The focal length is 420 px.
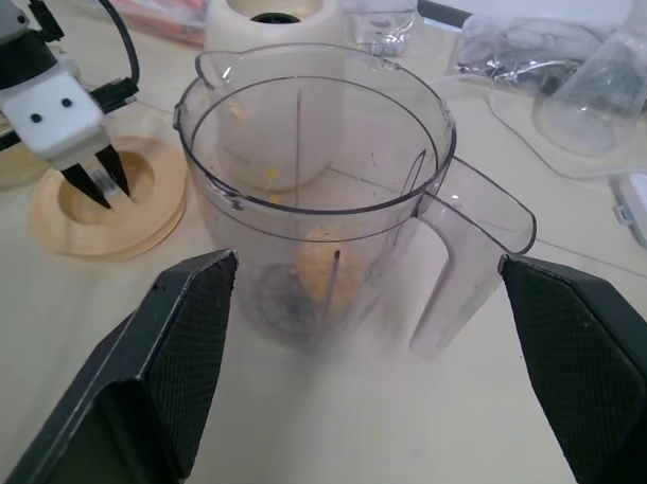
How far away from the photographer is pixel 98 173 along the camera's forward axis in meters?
0.335

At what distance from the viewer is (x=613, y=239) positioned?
40.6 cm

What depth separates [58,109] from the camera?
0.805 ft

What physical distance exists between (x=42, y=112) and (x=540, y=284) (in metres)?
0.275

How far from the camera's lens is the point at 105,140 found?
0.264 metres

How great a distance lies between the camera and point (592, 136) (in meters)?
0.490

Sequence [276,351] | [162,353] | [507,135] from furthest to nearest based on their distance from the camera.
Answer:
[507,135] > [276,351] > [162,353]

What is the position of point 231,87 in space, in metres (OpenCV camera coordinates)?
(-0.049, -0.083, 0.224)

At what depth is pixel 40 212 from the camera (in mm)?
333

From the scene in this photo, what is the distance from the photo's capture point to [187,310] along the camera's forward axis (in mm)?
69

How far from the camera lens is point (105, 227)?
0.334 metres

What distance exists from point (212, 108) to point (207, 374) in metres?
0.167

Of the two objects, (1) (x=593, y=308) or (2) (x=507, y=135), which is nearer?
(1) (x=593, y=308)

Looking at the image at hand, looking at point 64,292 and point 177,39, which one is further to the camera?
point 177,39

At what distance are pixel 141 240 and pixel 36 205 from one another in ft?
0.300

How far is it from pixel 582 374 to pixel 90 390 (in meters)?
0.075

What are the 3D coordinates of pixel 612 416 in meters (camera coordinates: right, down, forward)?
(0.043, 0.026, 0.062)

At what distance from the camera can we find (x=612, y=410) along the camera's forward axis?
0.204ft

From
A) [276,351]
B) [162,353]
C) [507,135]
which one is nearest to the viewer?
[162,353]

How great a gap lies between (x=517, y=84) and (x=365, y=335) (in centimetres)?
41.7

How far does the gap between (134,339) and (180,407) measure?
14 millimetres

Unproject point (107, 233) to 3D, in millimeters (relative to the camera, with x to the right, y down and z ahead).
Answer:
(-172, -7, 333)

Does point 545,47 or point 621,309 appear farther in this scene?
point 545,47
